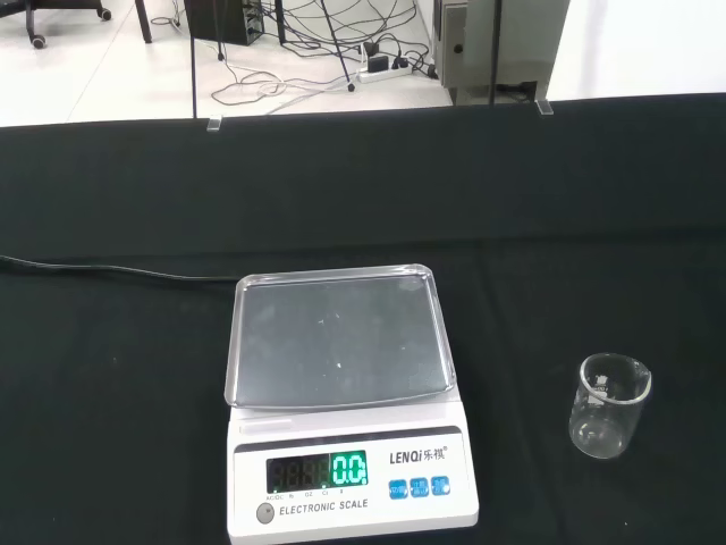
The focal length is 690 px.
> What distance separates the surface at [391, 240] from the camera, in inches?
Estimated at 31.7 inches.
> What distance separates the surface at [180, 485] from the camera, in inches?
Estimated at 22.3 inches.
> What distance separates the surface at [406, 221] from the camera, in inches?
Estimated at 32.8 inches.
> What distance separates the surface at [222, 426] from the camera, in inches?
Estimated at 24.1 inches.
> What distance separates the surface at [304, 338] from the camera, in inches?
Estimated at 23.5 inches.
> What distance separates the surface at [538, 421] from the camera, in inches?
Estimated at 23.9 inches.
